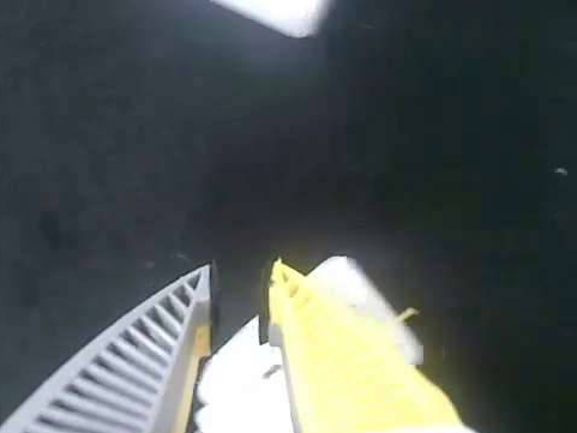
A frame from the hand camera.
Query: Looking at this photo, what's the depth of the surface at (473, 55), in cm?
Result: 14.7
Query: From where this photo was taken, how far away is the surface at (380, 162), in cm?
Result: 14.8
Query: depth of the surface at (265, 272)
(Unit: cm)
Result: 14.7
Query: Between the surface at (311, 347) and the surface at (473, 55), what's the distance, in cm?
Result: 9.2
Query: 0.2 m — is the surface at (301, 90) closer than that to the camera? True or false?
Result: True
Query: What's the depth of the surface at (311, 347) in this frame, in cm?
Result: 10.2
